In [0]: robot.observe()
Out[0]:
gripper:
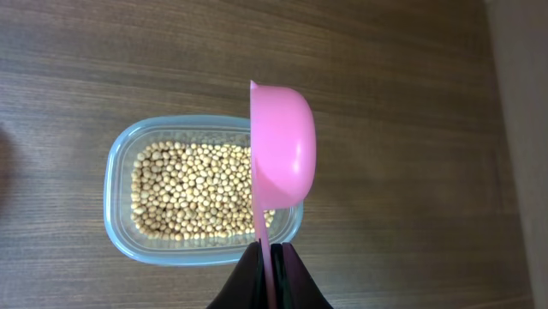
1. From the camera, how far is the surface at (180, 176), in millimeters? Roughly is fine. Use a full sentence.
The depth of the surface at (180, 176) is 265 mm.
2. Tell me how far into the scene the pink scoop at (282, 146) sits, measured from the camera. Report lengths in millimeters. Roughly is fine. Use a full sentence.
From the lens, the pink scoop at (282, 146) is about 97 mm away.
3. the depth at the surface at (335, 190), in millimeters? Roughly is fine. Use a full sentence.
The camera depth at the surface at (335, 190) is 341 mm.
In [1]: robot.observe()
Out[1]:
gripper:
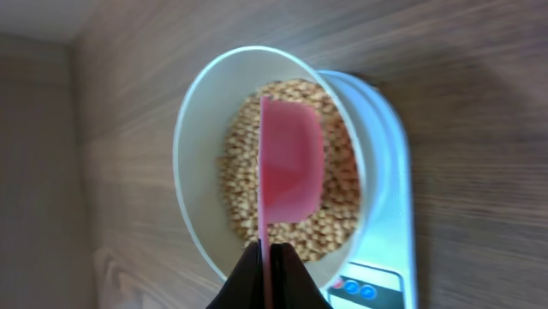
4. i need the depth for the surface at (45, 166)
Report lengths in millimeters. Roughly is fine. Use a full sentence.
In this image, the depth of the surface at (45, 166) is roughly 709 mm.
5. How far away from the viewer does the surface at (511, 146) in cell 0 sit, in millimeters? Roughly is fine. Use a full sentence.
Measured from the camera, the surface at (511, 146) in cell 0 is 446 mm away.
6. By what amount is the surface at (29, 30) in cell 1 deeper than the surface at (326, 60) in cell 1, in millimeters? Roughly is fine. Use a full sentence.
With the surface at (326, 60) in cell 1 set to zero depth, the surface at (29, 30) in cell 1 sits at 392 mm.
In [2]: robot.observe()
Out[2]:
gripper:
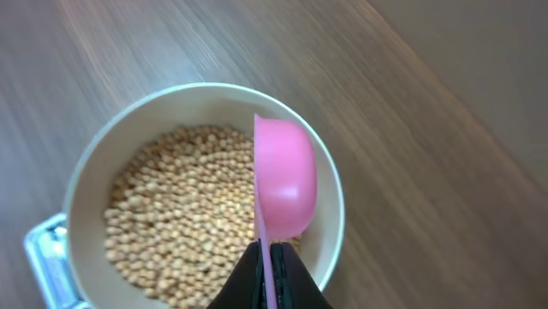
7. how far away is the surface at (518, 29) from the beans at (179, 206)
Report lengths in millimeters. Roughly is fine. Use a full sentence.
The direct distance between the beans at (179, 206) and the surface at (518, 29) works out to 548 mm.
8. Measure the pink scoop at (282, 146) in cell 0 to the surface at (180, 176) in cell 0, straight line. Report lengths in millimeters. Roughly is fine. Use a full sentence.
Measured point to point, the pink scoop at (282, 146) in cell 0 and the surface at (180, 176) in cell 0 are 193 mm apart.
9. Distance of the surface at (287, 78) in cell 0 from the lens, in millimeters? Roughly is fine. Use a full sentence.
The surface at (287, 78) in cell 0 sits 346 mm from the camera.
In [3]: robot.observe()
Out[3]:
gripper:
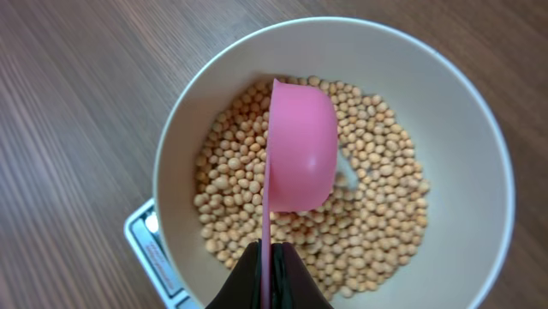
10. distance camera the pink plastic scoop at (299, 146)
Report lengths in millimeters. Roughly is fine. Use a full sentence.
Along the camera's viewing axis, the pink plastic scoop at (299, 146) is 126 mm out.
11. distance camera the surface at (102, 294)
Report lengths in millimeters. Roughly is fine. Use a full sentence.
The surface at (102, 294) sits 228 mm from the camera.
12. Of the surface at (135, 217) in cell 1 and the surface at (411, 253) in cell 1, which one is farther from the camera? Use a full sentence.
Of the surface at (411, 253) in cell 1 and the surface at (135, 217) in cell 1, the camera is farther from the surface at (135, 217) in cell 1.
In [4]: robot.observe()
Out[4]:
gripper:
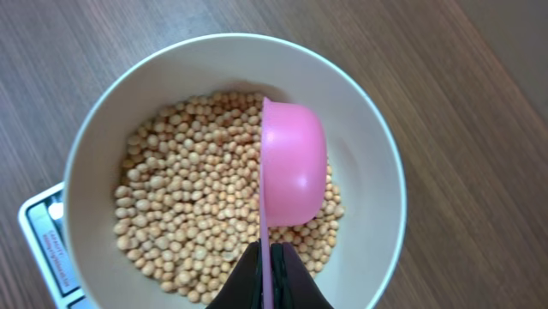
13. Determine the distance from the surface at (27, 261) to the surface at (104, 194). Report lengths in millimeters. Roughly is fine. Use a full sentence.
In the real scene, the surface at (27, 261) and the surface at (104, 194) are separated by 118 mm, point to point.
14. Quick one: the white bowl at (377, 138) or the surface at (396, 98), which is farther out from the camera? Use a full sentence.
Of the pair the surface at (396, 98) and the white bowl at (377, 138), the one farther out is the surface at (396, 98).
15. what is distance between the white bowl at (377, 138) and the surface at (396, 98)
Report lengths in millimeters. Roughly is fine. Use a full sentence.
Going straight from the white bowl at (377, 138) to the surface at (396, 98) covers 147 mm.
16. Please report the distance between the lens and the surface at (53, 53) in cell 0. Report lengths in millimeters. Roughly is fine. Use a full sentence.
The picture puts the surface at (53, 53) in cell 0 at a depth of 273 mm.
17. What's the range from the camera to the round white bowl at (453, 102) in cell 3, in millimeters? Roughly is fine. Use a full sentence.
The camera is separated from the round white bowl at (453, 102) in cell 3 by 141 mm.
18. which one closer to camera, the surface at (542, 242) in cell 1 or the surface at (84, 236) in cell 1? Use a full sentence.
For the surface at (542, 242) in cell 1 versus the surface at (84, 236) in cell 1, closer to the camera is the surface at (542, 242) in cell 1.
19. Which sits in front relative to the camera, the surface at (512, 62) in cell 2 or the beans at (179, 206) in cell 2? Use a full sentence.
Looking at the surface at (512, 62) in cell 2 and the beans at (179, 206) in cell 2, what sits nearer the lens is the beans at (179, 206) in cell 2.
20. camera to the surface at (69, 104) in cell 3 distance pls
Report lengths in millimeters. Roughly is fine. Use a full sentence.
Along the camera's viewing axis, the surface at (69, 104) in cell 3 is 269 mm out.
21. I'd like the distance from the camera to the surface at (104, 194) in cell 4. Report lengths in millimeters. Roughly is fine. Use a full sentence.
From the lens, the surface at (104, 194) in cell 4 is about 146 mm away.
